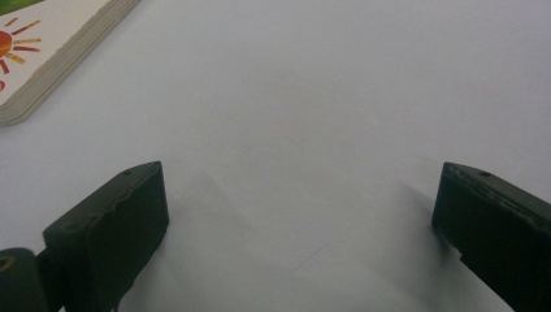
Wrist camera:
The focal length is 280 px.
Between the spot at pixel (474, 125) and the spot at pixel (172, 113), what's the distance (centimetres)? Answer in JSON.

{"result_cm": 12.6}

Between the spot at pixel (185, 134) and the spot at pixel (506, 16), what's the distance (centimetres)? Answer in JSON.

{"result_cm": 17.3}

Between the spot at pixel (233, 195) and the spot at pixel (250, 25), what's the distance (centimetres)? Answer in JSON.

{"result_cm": 8.9}

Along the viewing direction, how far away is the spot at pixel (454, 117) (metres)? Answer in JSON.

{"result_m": 0.119}

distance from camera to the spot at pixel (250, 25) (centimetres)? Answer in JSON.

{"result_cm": 14.2}

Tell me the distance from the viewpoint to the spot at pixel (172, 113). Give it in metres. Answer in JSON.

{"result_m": 0.117}

